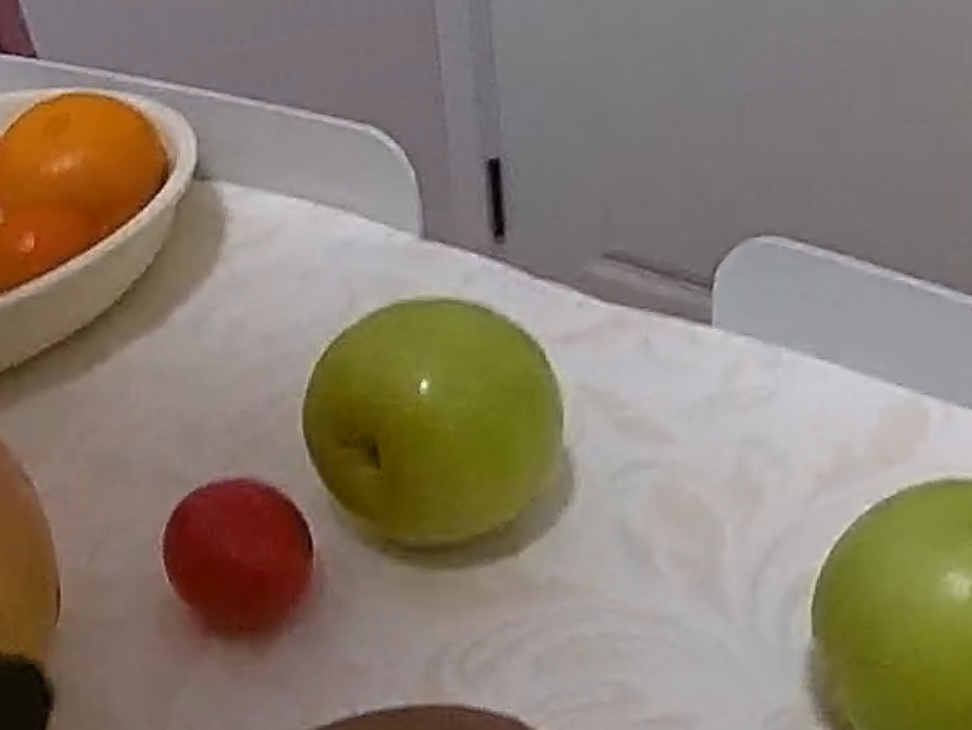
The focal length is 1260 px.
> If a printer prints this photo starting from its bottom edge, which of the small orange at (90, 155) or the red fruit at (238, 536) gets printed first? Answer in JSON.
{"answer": "the red fruit"}
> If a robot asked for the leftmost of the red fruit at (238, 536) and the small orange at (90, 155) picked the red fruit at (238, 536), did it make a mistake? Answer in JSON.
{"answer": "yes"}
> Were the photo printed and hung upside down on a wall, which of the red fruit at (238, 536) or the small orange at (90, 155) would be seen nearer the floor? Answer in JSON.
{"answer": "the small orange"}
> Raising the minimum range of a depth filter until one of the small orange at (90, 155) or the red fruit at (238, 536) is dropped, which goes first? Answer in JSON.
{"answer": "the red fruit"}
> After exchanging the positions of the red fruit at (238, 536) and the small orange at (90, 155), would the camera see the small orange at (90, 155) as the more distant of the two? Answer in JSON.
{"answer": "no"}
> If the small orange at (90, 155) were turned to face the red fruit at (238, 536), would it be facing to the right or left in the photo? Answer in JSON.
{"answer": "right"}
